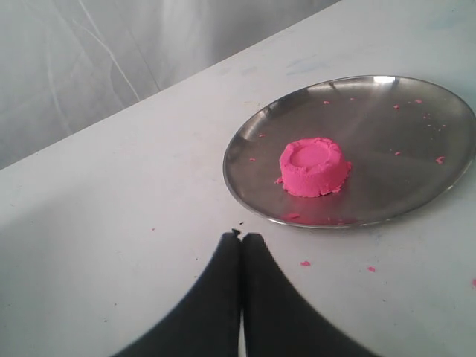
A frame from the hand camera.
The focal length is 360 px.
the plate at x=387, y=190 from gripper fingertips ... 250 mm
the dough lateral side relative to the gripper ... Right
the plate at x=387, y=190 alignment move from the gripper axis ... 133 mm to the right; 69 mm down
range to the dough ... 349 mm
